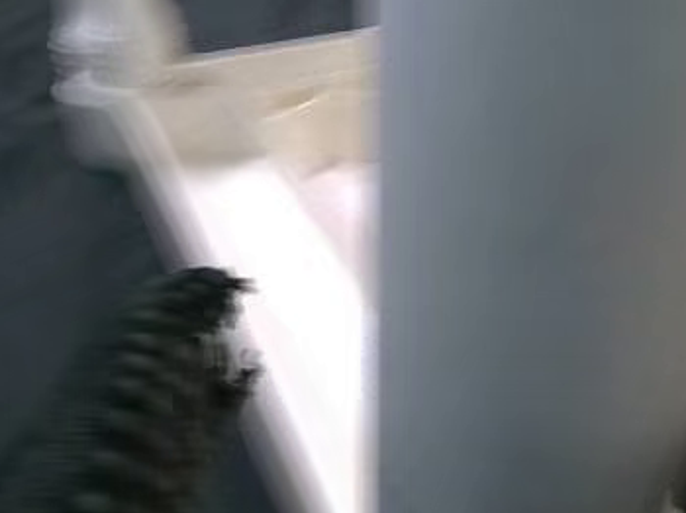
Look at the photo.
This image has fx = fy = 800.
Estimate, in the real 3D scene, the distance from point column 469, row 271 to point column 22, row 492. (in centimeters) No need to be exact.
4 centimeters
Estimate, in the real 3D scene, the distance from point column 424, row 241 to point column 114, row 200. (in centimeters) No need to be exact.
35 centimeters
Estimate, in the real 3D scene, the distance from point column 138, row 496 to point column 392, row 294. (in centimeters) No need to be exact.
3 centimeters
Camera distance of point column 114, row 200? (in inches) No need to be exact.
15 inches
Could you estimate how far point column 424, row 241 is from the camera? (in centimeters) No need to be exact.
6 centimeters
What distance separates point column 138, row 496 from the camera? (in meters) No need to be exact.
0.07 meters
